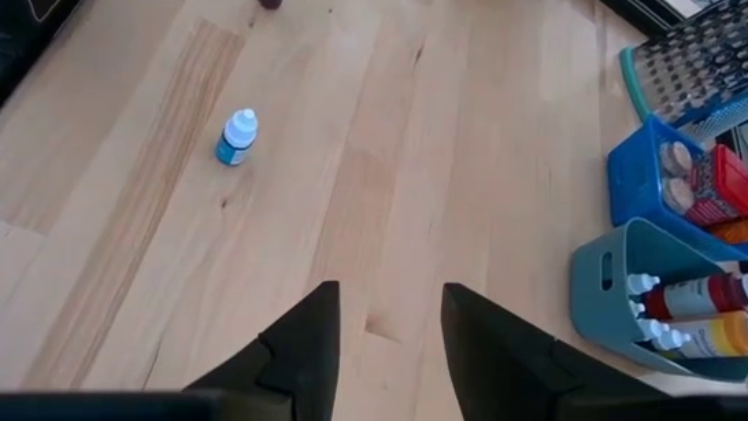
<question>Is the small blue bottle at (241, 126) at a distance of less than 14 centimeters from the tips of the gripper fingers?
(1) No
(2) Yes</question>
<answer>(1) No</answer>
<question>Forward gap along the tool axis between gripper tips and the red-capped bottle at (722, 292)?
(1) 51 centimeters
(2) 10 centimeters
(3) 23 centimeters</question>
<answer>(3) 23 centimeters</answer>
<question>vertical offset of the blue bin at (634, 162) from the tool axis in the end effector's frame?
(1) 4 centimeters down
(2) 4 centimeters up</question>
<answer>(1) 4 centimeters down</answer>
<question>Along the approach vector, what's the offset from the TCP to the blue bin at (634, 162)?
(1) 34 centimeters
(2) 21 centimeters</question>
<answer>(1) 34 centimeters</answer>
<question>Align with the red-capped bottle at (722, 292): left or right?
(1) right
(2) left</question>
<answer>(1) right</answer>
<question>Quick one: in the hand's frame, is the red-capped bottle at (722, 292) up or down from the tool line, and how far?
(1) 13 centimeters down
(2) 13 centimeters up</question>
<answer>(1) 13 centimeters down</answer>
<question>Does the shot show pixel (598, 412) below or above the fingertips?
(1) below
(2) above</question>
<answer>(1) below</answer>
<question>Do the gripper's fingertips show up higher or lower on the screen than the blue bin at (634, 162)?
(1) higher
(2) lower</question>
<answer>(2) lower</answer>
